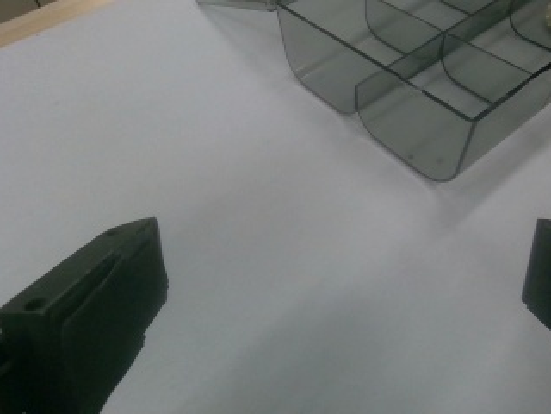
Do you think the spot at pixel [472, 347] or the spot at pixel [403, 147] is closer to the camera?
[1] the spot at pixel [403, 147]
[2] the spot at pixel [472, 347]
[2] the spot at pixel [472, 347]
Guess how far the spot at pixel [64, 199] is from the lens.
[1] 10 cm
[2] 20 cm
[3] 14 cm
[2] 20 cm
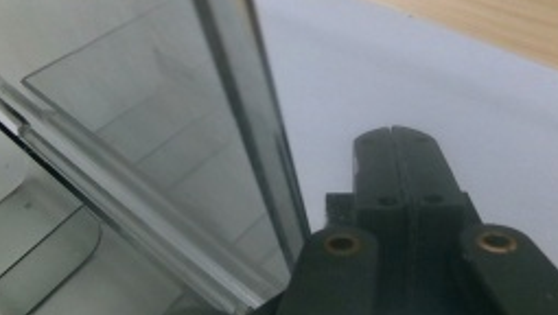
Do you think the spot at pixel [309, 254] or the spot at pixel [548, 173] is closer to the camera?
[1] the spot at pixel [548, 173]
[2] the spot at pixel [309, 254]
[2] the spot at pixel [309, 254]
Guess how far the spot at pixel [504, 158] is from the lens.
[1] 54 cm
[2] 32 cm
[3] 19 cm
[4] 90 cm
[3] 19 cm
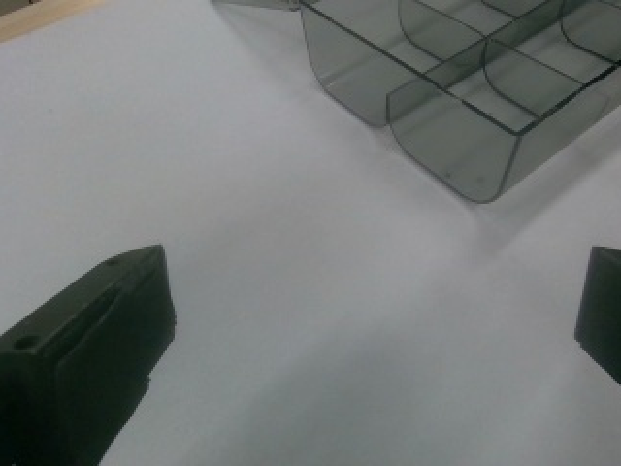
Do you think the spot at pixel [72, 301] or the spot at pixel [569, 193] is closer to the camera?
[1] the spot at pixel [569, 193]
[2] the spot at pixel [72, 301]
[2] the spot at pixel [72, 301]
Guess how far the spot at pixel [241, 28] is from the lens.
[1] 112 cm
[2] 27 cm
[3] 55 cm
[2] 27 cm
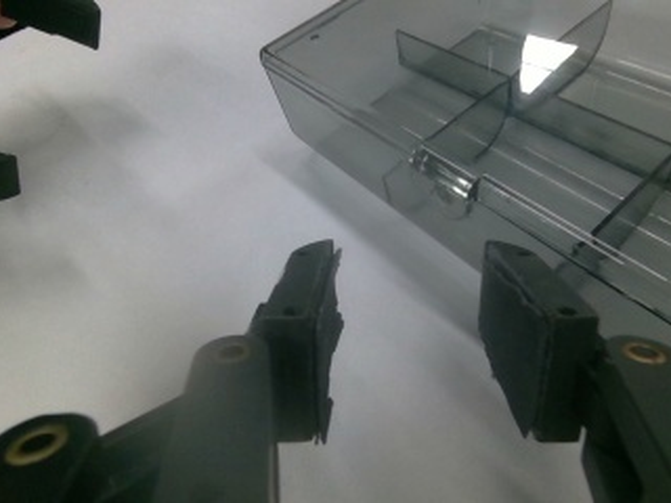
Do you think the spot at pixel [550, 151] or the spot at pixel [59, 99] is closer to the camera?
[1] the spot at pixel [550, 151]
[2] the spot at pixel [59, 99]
[1] the spot at pixel [550, 151]
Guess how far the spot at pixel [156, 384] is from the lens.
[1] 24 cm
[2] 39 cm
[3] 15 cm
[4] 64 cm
[3] 15 cm
